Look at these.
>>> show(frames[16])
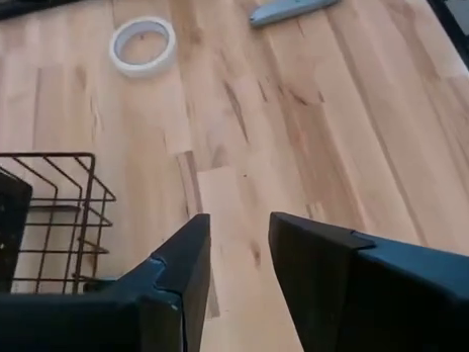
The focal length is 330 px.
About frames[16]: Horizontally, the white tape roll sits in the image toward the left.
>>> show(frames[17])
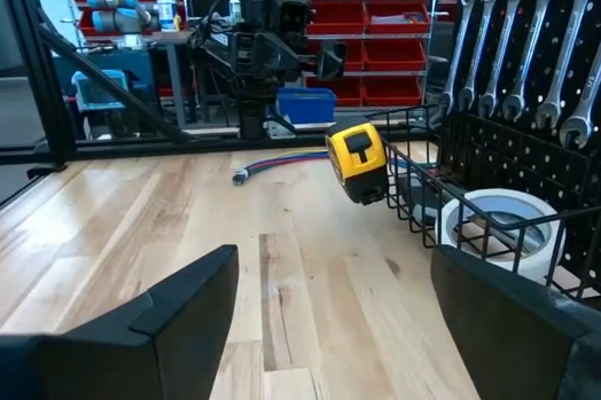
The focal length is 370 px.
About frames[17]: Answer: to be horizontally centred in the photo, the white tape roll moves left.
